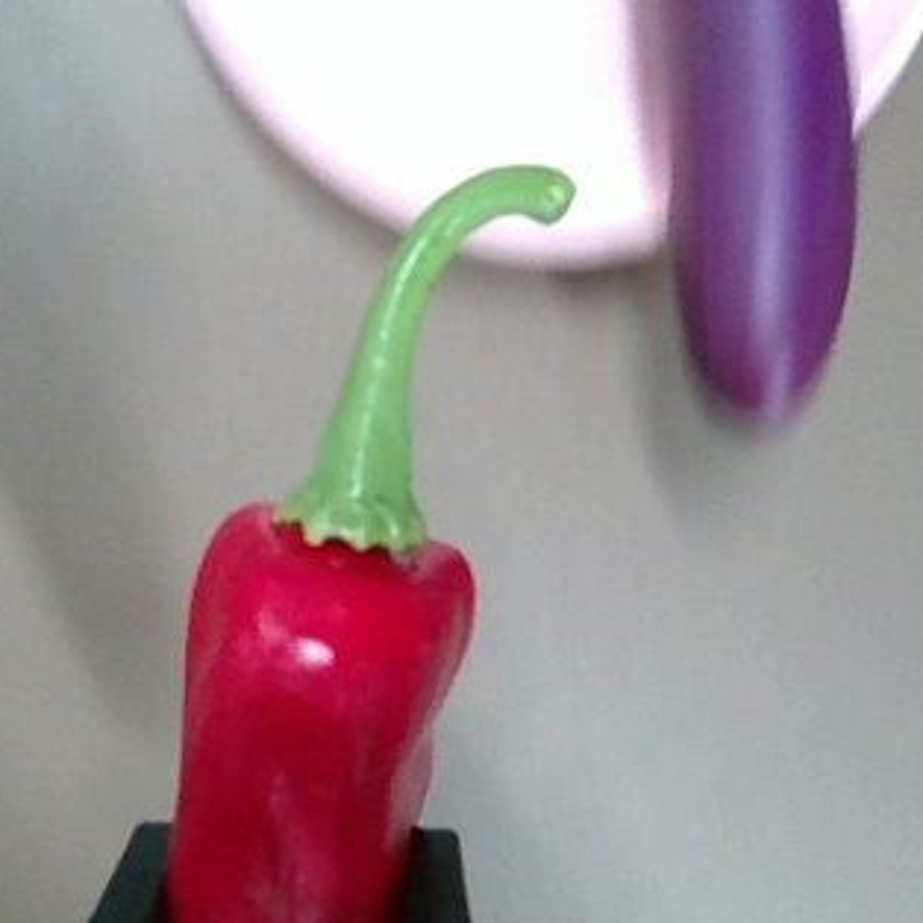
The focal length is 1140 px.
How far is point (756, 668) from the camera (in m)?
0.321
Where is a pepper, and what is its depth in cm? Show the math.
Location: (333, 612)
Edge pixels: (190, 641), (444, 689)
Span in the image = sqrt((444 - 190)^2 + (689 - 641)^2) = 258 px
Physical span: about 3.1 cm
Distance = focal length * physical span / span in the image = 1140 * 3.1 / 258 = 13.7 cm
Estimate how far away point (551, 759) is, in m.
0.319
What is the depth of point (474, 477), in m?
0.305
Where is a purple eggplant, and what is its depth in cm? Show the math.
Location: (762, 186)
Edge pixels: (672, 111), (847, 95)
Span in the image = sqrt((847 - 672)^2 + (111 - 95)^2) = 176 px
Physical span: about 3.7 cm
Distance = focal length * physical span / span in the image = 1140 * 3.7 / 176 = 24.0 cm
